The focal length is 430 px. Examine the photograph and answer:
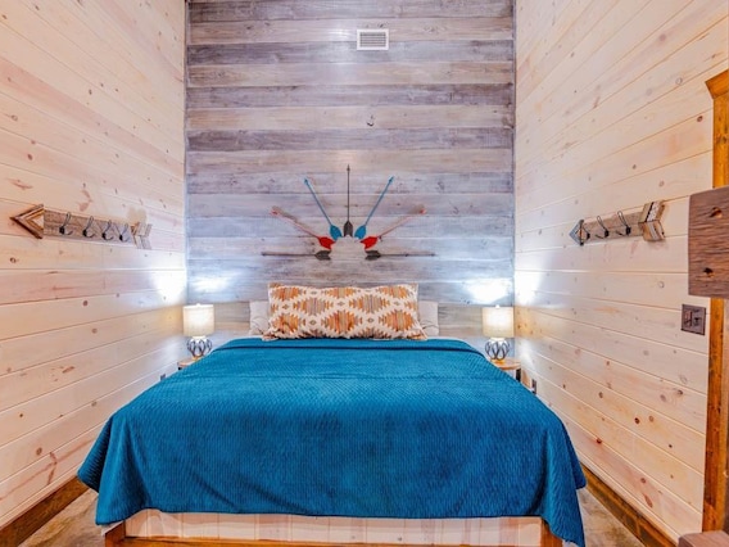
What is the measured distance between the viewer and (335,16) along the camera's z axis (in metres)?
3.35

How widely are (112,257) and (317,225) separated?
4.82 ft

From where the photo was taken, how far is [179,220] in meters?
3.29

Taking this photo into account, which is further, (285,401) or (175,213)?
(175,213)

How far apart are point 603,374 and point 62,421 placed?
2.64 meters

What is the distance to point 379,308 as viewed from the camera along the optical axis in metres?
2.92

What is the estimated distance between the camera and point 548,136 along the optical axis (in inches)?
111

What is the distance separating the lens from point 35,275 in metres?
1.86

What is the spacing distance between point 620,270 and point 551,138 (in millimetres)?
1122

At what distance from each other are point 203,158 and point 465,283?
2.28 m

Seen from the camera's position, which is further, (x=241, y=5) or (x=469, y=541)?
(x=241, y=5)

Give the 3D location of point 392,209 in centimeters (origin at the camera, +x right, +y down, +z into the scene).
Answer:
(21, -50, 340)

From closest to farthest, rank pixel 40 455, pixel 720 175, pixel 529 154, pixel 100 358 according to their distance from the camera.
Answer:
pixel 720 175 → pixel 40 455 → pixel 100 358 → pixel 529 154

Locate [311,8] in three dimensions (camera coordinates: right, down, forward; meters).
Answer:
(-0.41, -2.05, 3.35)

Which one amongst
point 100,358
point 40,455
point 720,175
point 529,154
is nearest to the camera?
point 720,175

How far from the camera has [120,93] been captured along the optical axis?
99.8 inches

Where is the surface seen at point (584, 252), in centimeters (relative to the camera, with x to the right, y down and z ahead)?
(118, -11, 235)

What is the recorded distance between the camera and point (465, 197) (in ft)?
11.2

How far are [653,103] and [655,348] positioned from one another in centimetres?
102

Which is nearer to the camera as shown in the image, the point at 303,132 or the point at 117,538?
the point at 117,538

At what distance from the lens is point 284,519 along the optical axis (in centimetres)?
165

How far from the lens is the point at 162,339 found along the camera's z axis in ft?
9.99

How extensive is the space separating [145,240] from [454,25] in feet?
9.12
